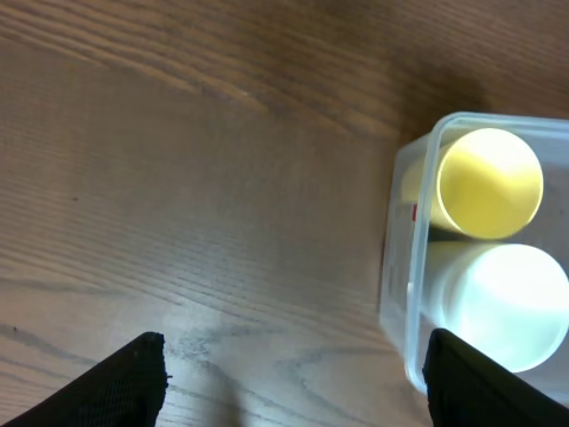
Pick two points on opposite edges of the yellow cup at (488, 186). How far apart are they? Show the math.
True size: about 7.8 cm
Edge pixels: (480, 238), (498, 129)
Size in pixels = sqrt((498 - 480)^2 + (238 - 129)^2) = 110 px
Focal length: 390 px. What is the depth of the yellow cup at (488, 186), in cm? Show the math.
Distance = focal length * true size / size in pixels = 390 * 7.8 / 110 = 27.7 cm
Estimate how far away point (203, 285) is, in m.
0.335
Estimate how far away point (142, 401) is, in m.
0.083
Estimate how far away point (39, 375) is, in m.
0.327
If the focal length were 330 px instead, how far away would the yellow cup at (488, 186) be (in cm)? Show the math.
Distance = focal length * true size / size in pixels = 330 * 7.8 / 110 = 23.4 cm
